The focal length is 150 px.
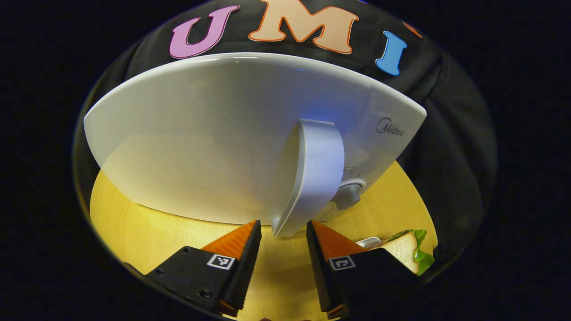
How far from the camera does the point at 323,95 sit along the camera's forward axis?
0.059m

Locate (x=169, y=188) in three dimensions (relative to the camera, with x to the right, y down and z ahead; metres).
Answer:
(-0.128, 0.031, 0.117)

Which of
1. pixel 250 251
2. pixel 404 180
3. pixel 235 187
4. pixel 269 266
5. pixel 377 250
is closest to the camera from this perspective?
pixel 377 250

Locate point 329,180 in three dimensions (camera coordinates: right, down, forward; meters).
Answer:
(0.020, 0.009, 0.063)

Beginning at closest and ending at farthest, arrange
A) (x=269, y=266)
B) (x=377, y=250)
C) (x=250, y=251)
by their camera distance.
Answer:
(x=377, y=250) < (x=250, y=251) < (x=269, y=266)

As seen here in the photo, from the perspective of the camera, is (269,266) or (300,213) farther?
(269,266)

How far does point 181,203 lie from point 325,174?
0.182 meters

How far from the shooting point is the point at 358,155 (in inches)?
3.68

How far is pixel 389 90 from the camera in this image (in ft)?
0.179

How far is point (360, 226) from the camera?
232 mm

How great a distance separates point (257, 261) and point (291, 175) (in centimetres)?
18.0

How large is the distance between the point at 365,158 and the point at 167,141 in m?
0.144

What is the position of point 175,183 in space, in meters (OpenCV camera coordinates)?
(-0.108, 0.022, 0.109)

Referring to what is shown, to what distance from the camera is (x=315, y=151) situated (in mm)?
61

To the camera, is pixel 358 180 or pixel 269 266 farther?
pixel 269 266

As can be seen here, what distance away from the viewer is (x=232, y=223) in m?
0.192

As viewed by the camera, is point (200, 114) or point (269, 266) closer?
point (200, 114)

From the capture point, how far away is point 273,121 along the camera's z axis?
7.0cm

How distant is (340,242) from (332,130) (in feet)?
0.308

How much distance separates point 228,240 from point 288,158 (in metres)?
0.090

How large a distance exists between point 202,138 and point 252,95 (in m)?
0.043

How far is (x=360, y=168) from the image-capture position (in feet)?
0.348

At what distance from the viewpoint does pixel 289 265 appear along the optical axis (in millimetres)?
170
